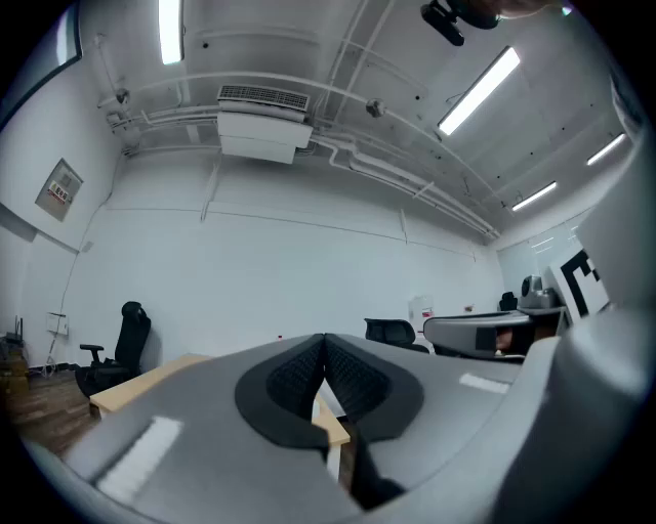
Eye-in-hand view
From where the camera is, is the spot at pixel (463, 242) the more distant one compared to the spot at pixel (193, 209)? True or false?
true
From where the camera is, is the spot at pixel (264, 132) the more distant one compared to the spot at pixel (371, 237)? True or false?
false
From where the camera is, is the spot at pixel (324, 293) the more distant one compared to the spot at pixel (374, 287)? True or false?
false
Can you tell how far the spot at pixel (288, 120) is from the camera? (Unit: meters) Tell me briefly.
That's 1.23 metres.
